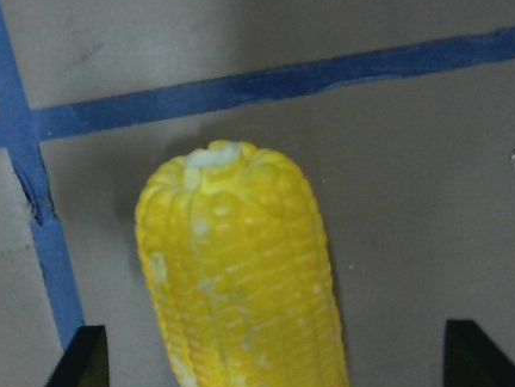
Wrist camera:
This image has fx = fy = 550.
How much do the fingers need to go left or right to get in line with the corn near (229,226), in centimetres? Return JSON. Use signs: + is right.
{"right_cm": -1.2}
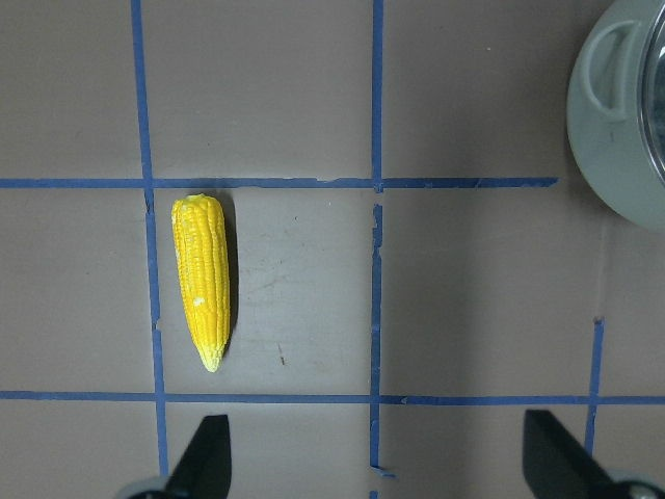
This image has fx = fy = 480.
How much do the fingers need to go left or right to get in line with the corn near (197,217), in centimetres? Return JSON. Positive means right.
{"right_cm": -14.6}
